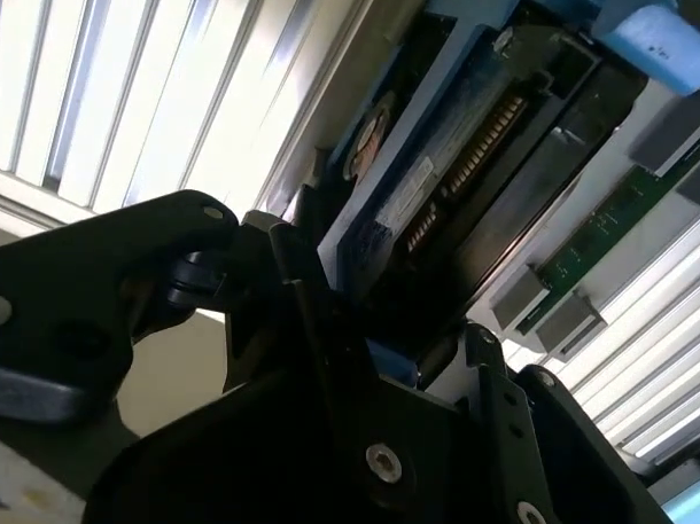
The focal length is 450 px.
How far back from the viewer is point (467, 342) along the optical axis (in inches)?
4.36

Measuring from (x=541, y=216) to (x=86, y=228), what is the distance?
0.083 m

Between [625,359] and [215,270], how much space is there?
31.7 cm

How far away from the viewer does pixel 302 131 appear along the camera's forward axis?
0.226 meters

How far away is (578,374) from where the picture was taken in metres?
0.319

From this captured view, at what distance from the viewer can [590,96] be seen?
7.4 centimetres

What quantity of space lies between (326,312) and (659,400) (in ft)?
1.158

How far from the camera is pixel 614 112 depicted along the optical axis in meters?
0.075

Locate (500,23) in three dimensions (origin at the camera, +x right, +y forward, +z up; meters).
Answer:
(0.030, 0.090, 0.048)

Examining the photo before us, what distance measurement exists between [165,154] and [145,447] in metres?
0.206

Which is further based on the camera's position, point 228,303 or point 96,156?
point 96,156

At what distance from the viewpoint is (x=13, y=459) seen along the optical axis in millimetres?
54

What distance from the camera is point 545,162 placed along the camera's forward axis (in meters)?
0.079

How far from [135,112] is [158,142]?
1.7 cm

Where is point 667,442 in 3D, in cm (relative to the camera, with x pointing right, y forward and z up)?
(25.5, 35.7, -14.5)

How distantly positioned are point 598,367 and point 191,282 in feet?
1.026

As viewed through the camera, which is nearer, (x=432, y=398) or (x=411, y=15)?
(x=432, y=398)

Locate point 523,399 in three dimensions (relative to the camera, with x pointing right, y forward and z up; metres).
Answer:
(0.036, 0.093, -0.029)

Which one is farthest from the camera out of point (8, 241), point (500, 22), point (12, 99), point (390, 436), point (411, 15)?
point (8, 241)

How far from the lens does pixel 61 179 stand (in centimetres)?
24.1

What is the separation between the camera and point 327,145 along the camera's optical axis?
0.228m

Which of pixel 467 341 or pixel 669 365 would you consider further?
pixel 669 365

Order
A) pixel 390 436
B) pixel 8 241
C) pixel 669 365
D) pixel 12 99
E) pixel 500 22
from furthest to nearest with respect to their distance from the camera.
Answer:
pixel 669 365 > pixel 8 241 > pixel 12 99 > pixel 500 22 > pixel 390 436
